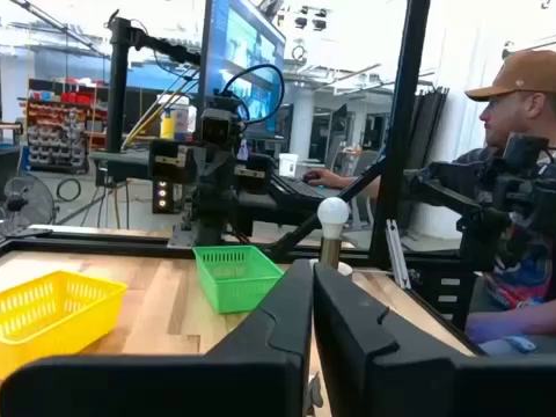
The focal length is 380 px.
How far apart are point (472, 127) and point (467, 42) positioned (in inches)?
32.45

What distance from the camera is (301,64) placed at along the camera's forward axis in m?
4.437

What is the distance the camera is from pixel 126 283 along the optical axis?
2.035 feet

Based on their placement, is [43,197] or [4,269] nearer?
[4,269]

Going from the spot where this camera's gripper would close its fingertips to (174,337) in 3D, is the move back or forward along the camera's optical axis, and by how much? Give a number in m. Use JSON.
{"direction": "forward", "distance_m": 0.369}

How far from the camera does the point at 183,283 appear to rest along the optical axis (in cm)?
64.4

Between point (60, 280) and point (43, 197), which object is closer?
point (60, 280)

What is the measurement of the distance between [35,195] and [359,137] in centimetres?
350.2

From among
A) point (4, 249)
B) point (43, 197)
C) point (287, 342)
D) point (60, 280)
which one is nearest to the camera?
point (287, 342)

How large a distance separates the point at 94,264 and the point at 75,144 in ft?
13.504

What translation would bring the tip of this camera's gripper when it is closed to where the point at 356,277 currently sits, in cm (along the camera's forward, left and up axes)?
(64.4, -14.7, -11.9)

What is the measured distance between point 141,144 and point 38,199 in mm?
2555

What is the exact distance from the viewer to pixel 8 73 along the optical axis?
4293 millimetres

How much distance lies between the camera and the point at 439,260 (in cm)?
85.4

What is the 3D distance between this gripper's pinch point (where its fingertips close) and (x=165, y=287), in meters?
0.554

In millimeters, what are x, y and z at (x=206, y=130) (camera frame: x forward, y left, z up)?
(564, 107, 117)

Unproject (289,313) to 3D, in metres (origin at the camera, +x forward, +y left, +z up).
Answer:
(0.072, -0.002, -0.020)

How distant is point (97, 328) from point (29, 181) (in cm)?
347.3

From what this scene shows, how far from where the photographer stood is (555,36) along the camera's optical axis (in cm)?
342.8

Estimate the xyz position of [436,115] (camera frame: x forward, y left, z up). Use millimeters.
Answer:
(3690, -1557, 918)

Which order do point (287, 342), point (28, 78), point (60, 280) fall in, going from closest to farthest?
point (287, 342) → point (60, 280) → point (28, 78)

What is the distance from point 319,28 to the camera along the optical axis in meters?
4.354

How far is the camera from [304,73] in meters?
4.478

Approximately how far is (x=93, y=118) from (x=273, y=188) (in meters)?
3.826

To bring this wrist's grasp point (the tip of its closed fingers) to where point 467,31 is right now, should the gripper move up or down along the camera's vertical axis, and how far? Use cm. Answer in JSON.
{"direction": "up", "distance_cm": 170.3}

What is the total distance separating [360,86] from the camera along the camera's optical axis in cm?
449.0
